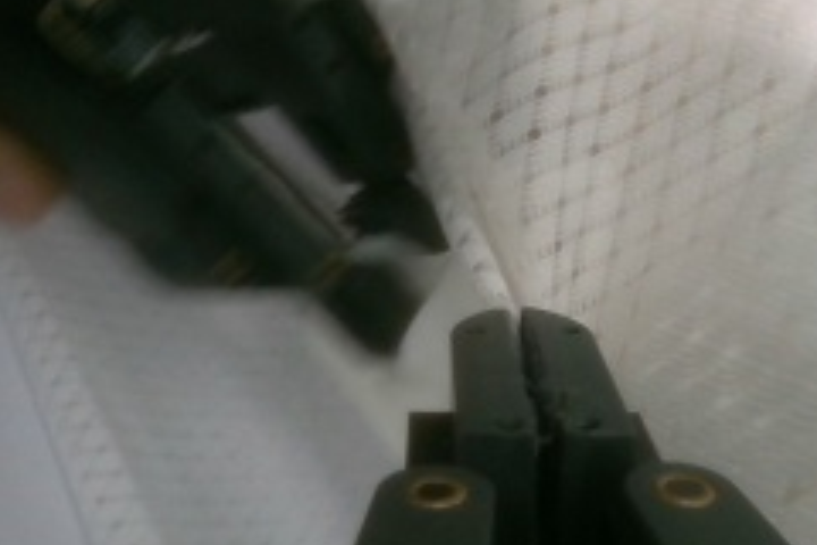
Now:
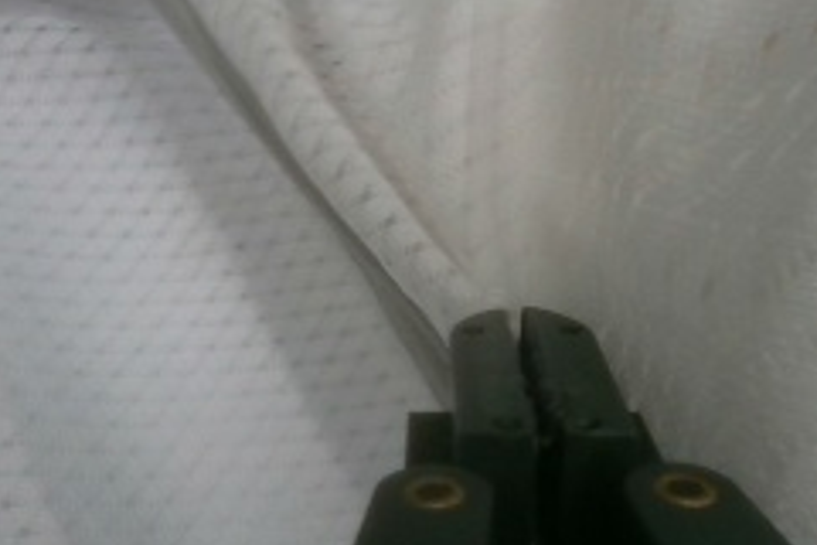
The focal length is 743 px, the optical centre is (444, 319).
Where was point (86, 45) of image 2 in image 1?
hidden
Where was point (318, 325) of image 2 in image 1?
[371, 391]
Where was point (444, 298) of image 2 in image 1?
hidden
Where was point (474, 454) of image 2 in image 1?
on the gripper
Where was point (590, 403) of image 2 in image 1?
on the gripper
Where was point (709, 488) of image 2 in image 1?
on the gripper
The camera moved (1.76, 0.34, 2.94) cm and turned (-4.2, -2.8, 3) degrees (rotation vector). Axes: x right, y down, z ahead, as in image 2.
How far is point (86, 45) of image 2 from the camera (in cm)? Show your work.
Same point in image 1: hidden, so can't triangulate
Depth ≈ 15.8 cm
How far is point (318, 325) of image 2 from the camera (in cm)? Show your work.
Same point in image 1: (371, 391)
Lens distortion: small
With the camera's turn undone = (371, 391) rotated by (4.2, 2.8, -3) degrees = (410, 339)
Parallax in x = 410 - 318 = 92 px
Pixels from centre = 410 - 444 = -34 px
Depth = (focal length × move right - pixels from centre × move ahead) / parallax = (743 × 1.76 - (-34) × 2.94) / 92 = (1307.68 - (-99.96)) / 92 = 1407.64 / 92 = 15.3 cm
